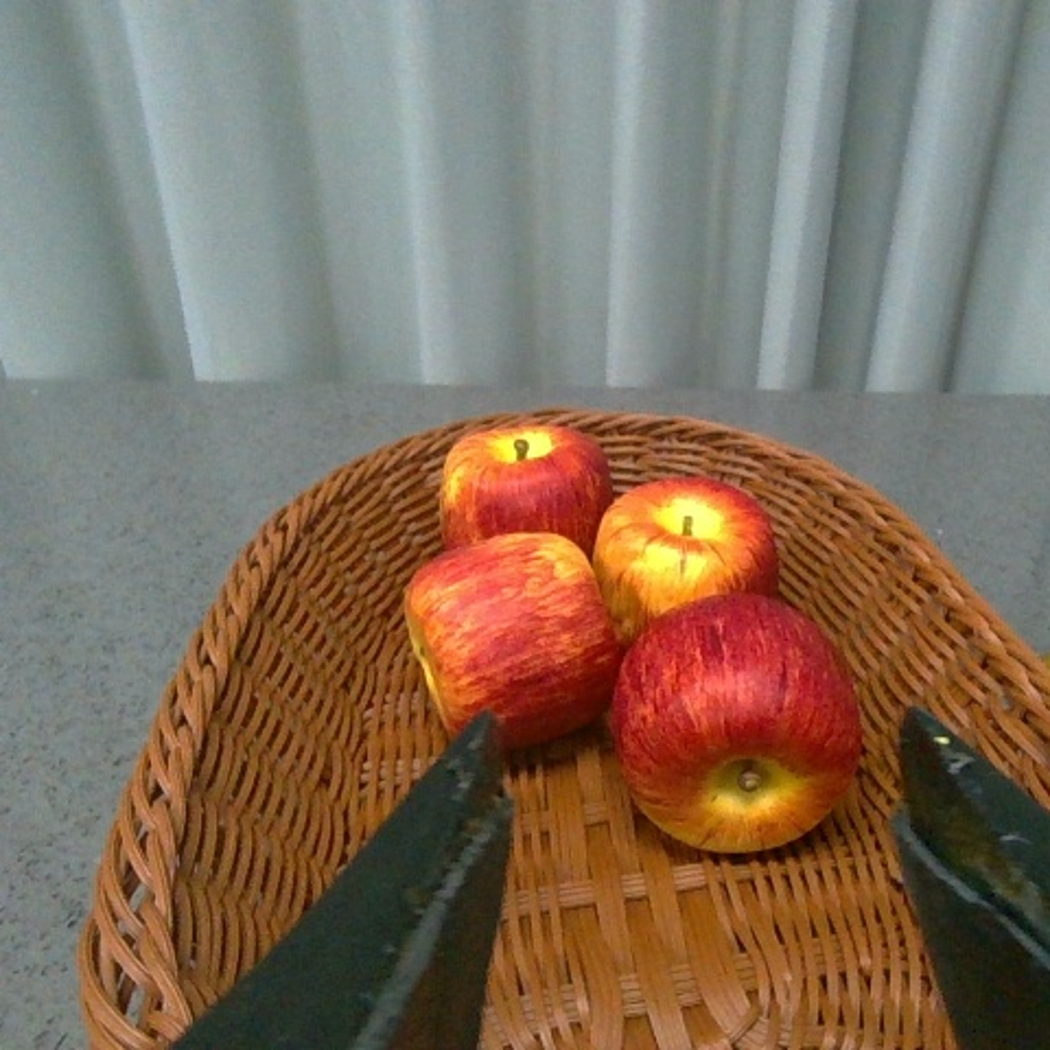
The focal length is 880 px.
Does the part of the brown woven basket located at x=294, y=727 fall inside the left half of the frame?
Yes
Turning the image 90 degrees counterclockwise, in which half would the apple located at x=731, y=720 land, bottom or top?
Top
